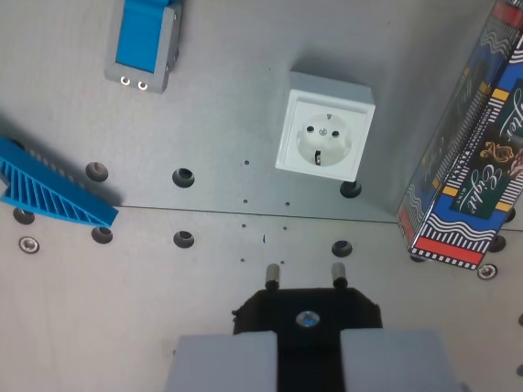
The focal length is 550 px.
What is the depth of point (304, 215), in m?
0.475
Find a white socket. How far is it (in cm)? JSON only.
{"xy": [325, 136], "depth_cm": 40.8}
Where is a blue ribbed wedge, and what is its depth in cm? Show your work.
Position in the image: (50, 190)
Opposite edges: (34, 212), (60, 173)
Size in the image = √((60 - 34)² + (212 - 173)²) = 47 px
Real size ≈ 3.6 cm
Distance from the camera = focal length · real size / size in the image = 550 · 3.6 / 47 = 42.1 cm
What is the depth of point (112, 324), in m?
0.520
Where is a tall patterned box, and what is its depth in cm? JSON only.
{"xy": [495, 136], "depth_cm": 38.3}
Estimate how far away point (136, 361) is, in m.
0.538
